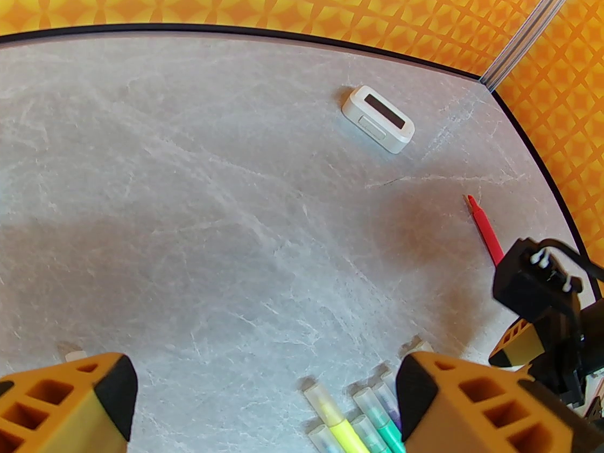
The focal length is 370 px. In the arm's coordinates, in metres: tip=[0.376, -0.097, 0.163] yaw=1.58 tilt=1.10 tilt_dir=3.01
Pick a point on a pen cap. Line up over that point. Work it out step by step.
Pen cap: at (317, 396)
Spot straight below the gripper: (179, 388)
Offset right in the picture ≈ 0.098 m
Offset up in the picture ≈ -0.007 m
Picture right, in the arm's axes = (cos(yaw), sin(yaw)) = (cos(1.58), sin(1.58)) = (-0.009, 1.000)
Picture up, in the arm's axes = (-sin(yaw), cos(yaw)) = (-1.000, -0.009)
Move = offset right × picture right + offset up × picture up = 0.098 × (-0.009, 1.000) + (-0.007) × (-1.000, -0.009) = (0.006, 0.098) m
New position = tip + move = (0.376, -0.097) + (0.006, 0.098) = (0.382, 0.001) m
Distance to move = √(0.006² + 0.098²) = 0.098 m
Already lined up (within 0.02 m)? 0.098 ≥ 0.02, so no
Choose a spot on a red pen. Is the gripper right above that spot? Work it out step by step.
Red pen: at (480, 218)
Spot straight below the gripper: (179, 388)
Offset right in the picture ≈ 0.350 m
Offset up in the picture ≈ 0.172 m
Picture right, in the arm's axes = (cos(yaw), sin(yaw)) = (cos(1.58), sin(1.58)) = (-0.009, 1.000)
Picture up, in the arm's axes = (-sin(yaw), cos(yaw)) = (-1.000, -0.009)
Move = offset right × picture right + offset up × picture up = 0.350 × (-0.009, 1.000) + 0.172 × (-1.000, -0.009) = (-0.175, 0.348) m
New position = tip + move = (0.376, -0.097) + (-0.175, 0.348) = (0.201, 0.251) m
Distance to move = √((-0.175)² + 0.348²) = 0.390 m
Lined up (within 0.02 m)? 0.390 ≥ 0.02, so no
